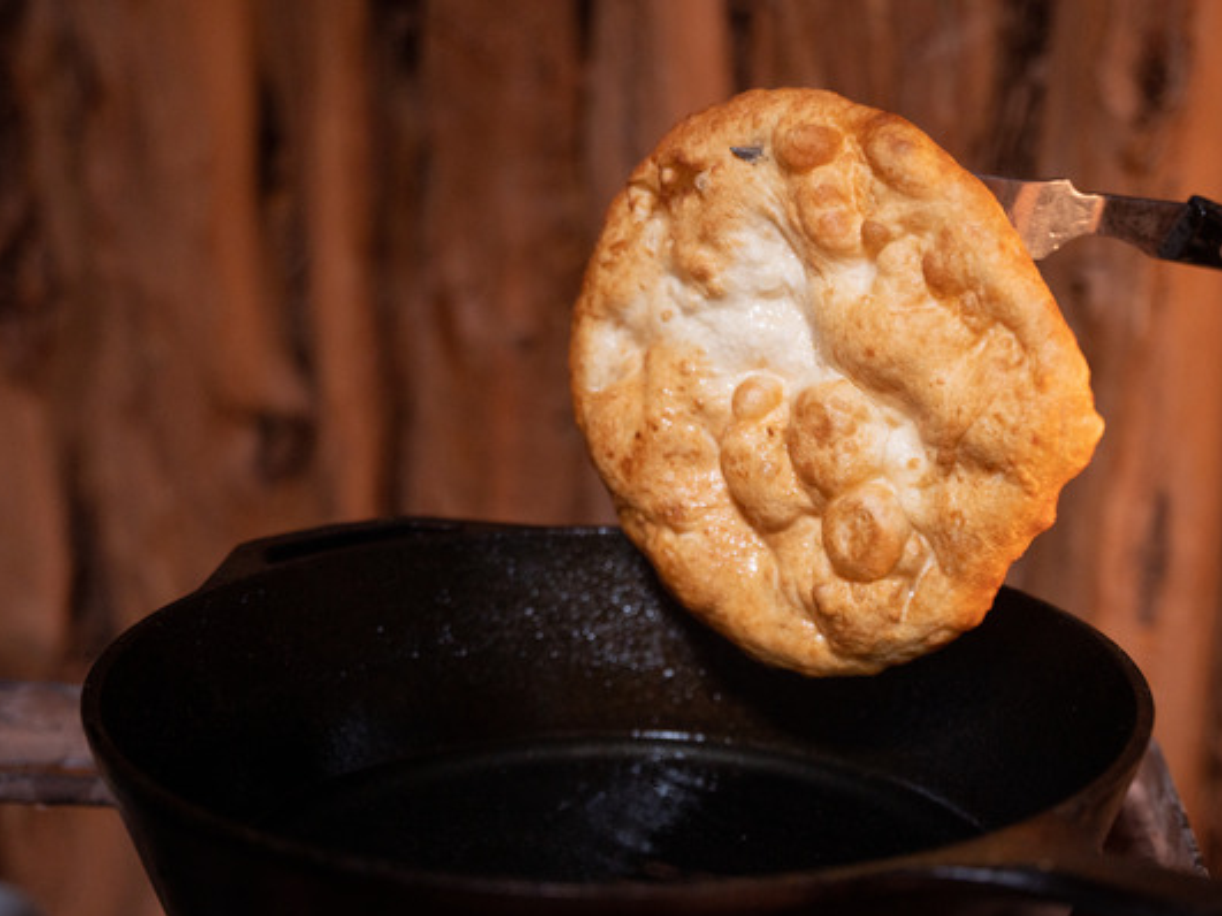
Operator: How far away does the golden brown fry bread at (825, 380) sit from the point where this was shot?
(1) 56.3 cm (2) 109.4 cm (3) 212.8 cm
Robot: 1
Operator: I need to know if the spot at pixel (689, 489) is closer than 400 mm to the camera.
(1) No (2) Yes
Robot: 1
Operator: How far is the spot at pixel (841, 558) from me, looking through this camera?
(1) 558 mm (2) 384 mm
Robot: 1
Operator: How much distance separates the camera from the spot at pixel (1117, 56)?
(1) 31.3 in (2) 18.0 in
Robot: 1
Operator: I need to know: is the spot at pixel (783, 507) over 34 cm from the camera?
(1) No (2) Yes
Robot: 2
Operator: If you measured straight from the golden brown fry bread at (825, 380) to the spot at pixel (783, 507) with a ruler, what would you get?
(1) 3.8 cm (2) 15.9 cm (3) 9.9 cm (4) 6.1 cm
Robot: 1
